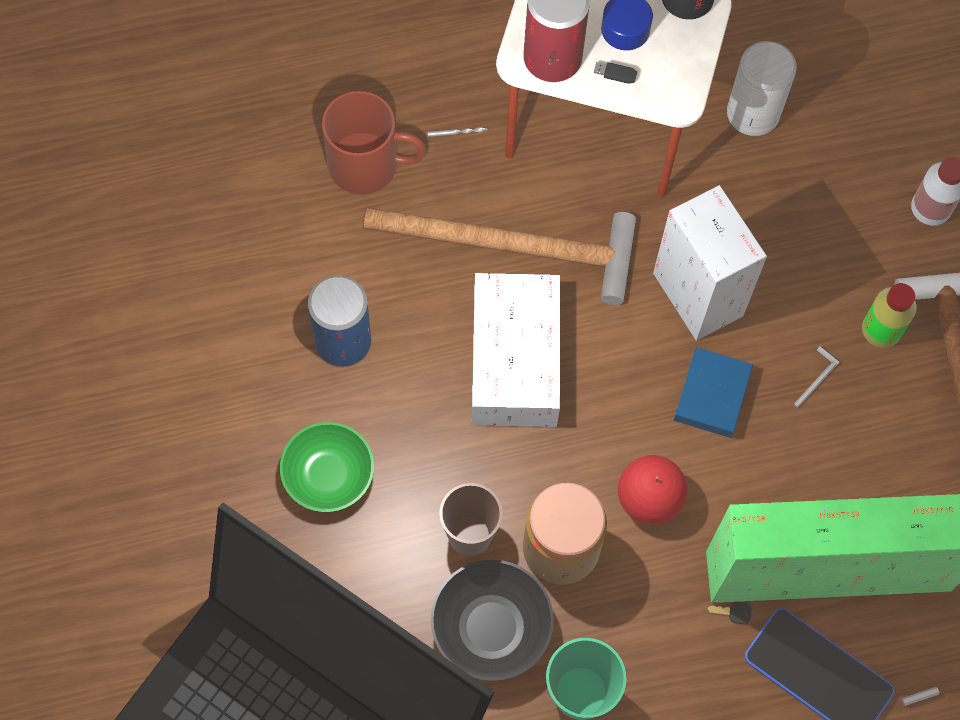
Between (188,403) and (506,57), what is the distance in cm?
53.9

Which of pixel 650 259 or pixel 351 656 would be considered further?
pixel 650 259

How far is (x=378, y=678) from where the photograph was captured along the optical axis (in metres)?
1.902

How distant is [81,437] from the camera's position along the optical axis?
2092 mm

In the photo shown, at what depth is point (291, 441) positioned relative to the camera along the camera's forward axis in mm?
2063

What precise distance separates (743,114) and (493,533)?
2.033ft

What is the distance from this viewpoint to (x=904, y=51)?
2.292m

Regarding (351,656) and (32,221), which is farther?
(32,221)

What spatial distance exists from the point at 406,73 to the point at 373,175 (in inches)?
6.86

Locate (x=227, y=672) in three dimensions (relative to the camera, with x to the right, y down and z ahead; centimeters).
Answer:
(-27.5, 34.1, 198.6)

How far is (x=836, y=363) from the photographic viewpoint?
84.02 inches

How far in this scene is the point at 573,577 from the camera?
201.0 cm

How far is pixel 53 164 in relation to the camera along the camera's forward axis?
2.216 m

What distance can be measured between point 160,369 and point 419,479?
13.03 inches

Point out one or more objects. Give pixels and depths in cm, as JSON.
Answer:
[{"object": "box", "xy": [836, 548], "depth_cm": 186.4}, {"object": "bottle", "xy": [938, 192], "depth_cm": 213.7}]

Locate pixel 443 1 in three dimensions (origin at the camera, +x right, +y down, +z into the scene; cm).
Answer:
(-4.6, -45.4, 230.7)

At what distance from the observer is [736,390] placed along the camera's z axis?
6.896 feet

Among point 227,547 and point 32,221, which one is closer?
point 227,547
